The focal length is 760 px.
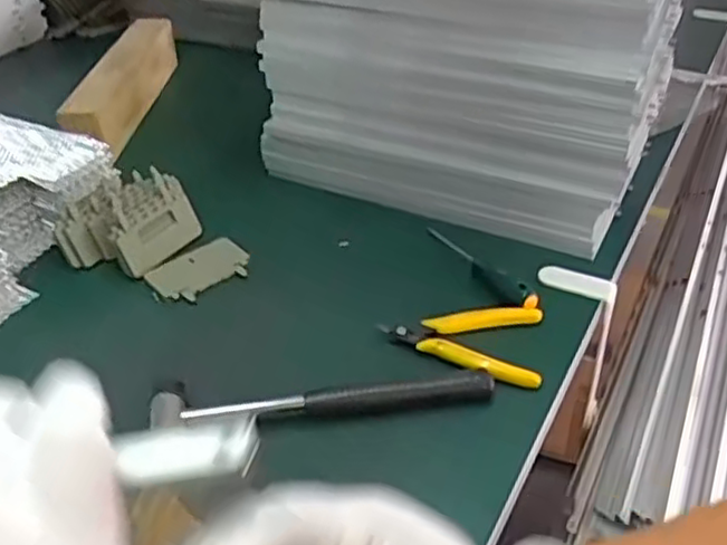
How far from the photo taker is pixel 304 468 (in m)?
0.515

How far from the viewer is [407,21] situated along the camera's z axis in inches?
24.27

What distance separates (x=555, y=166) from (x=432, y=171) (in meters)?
0.112

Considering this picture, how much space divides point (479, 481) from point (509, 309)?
0.456 feet

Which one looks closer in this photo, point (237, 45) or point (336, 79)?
point (336, 79)

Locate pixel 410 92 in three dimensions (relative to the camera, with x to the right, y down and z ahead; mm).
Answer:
(39, -151, 638)

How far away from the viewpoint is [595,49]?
0.576 metres

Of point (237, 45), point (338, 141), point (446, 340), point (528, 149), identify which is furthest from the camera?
point (237, 45)

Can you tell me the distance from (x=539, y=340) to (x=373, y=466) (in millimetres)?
162

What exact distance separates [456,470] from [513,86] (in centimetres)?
29.7

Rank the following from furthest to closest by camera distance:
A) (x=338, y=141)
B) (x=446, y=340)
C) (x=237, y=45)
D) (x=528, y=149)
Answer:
1. (x=237, y=45)
2. (x=338, y=141)
3. (x=528, y=149)
4. (x=446, y=340)

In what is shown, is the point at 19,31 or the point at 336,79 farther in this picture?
the point at 19,31

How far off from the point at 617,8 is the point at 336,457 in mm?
378

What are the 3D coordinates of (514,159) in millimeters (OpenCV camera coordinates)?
(127, -95, 645)

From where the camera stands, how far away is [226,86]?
3.194 feet

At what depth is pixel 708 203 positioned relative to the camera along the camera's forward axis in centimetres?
96.0

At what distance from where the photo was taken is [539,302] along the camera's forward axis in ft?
2.008

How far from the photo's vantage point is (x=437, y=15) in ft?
1.975

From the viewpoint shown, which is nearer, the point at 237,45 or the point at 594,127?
the point at 594,127

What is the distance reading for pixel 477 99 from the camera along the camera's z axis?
0.616 meters

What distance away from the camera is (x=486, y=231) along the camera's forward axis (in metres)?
0.698

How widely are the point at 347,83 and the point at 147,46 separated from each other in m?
0.349

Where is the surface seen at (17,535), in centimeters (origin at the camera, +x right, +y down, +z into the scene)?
(-8.1, 6.2, 17.8)
